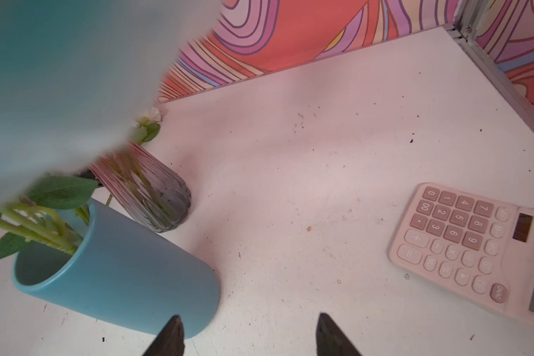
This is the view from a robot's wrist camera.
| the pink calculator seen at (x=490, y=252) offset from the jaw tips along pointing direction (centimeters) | 13.9 |
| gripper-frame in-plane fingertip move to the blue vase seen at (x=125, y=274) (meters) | left: 0.100 and down: 0.053 |
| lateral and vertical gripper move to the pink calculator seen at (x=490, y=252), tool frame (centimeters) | right: 26.0 and down: 7.9 |
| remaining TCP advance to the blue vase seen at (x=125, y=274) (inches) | 3.1 |
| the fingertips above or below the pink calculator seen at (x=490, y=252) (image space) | below |
